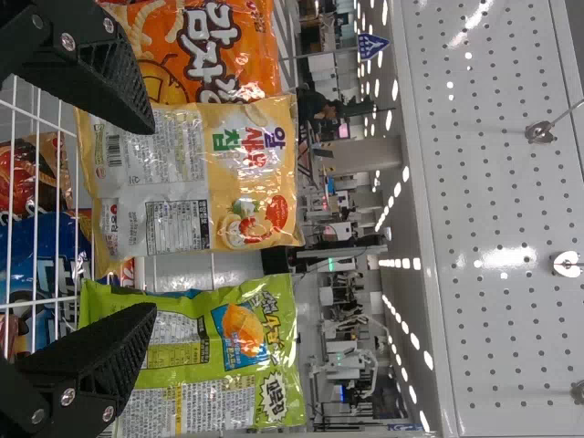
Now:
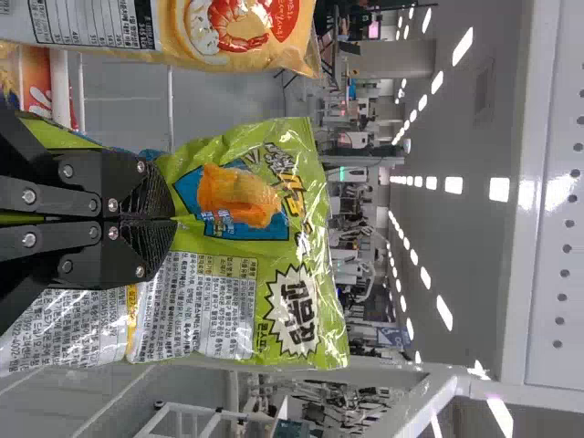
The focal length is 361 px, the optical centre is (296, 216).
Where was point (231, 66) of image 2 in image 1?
[251, 248]
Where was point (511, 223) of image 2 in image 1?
[429, 328]
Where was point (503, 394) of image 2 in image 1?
out of view
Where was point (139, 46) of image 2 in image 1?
[200, 249]
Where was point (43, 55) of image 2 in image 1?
hidden
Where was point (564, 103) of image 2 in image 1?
[442, 257]
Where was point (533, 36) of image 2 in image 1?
[418, 223]
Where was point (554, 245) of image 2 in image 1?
[456, 340]
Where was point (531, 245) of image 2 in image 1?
[442, 341]
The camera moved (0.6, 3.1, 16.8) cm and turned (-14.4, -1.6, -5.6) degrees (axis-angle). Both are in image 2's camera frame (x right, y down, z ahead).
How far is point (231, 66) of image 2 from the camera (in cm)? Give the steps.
Match in image 1: (251, 248)
Lens distortion: small
Corrected for the turn = (251, 248) rotated by (14.4, 1.6, 5.6) degrees = (262, 153)
Shift in y = 153 - 66 = 87 px
Pixels from centre = 153 - 216 = -63 px
Depth = (focal length * move down - pixels from centre * move ahead) / shift = (361 * 3.1 - (-63) * 16.8) / 87 = (1119.1 - (-1058.4)) / 87 = 2177.5 / 87 = 25.0 cm
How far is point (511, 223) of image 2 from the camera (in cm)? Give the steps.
Match in image 1: (429, 328)
Lens distortion: small
Corrected for the turn = (429, 328) rotated by (14.4, 1.6, 5.6) degrees = (427, 247)
Shift in x = 427 - 511 = -84 px
Pixels from centre = 427 - 296 = 131 px
Depth = (focal length * move right - pixels from centre * move ahead) / shift = (361 * 0.6 - 131 * 16.8) / (-84) = (216.6 - 2200.8) / (-84) = -1984.2 / (-84) = 23.6 cm
